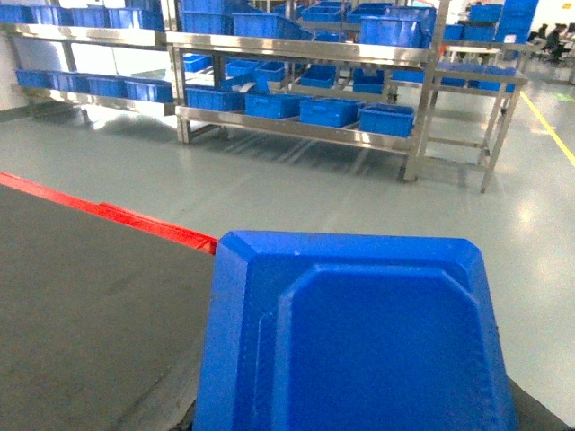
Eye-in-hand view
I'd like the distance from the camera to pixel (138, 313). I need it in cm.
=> Approx. 38.5 cm
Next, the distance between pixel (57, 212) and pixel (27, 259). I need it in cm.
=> Approx. 13.2 cm
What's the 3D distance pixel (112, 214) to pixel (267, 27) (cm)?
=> Approx. 233.6 cm
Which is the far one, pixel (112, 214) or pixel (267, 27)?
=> Pixel (267, 27)
